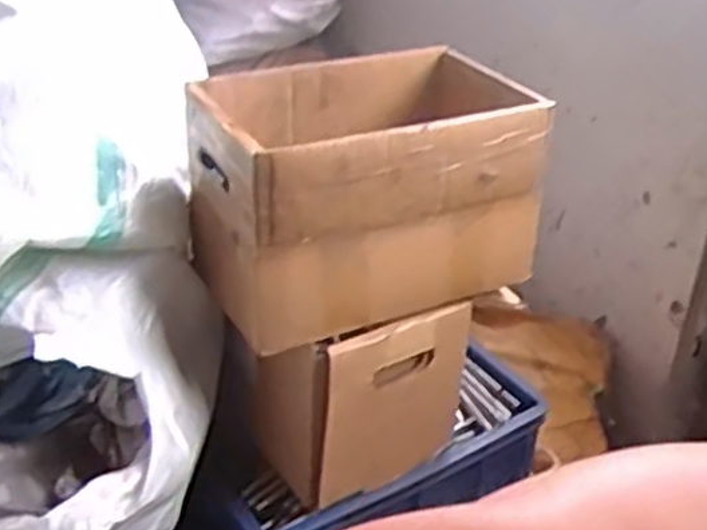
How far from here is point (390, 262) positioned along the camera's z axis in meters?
0.828

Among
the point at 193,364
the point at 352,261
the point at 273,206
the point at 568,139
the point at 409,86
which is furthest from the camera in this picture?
the point at 568,139

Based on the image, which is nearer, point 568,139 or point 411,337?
point 411,337

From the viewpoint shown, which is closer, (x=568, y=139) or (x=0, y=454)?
(x=0, y=454)

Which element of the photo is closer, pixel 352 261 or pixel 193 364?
pixel 352 261

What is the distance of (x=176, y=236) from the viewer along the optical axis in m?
0.857

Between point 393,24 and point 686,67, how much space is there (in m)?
0.666

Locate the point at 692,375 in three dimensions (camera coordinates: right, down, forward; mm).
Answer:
(212, 69, 556)

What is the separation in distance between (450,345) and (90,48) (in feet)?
1.974

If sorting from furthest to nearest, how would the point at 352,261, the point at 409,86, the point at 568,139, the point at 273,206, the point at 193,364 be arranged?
the point at 568,139
the point at 409,86
the point at 193,364
the point at 352,261
the point at 273,206

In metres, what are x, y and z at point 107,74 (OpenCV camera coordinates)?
(-0.317, -0.248, 1.170)

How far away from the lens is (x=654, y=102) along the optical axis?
1.292 m

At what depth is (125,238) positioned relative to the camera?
2.627 feet

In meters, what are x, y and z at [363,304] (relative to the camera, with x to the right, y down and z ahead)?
(0.010, 0.036, 0.840)

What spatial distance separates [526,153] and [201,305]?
1.151ft

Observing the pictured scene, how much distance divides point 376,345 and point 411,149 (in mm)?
197

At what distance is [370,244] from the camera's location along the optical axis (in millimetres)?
807

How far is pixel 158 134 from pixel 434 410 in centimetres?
55.8

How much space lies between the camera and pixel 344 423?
34.49 inches

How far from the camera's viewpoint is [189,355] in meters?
0.886

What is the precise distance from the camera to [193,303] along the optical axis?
2.918 feet

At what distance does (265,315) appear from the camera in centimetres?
80.1

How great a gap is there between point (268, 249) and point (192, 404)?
0.613 ft
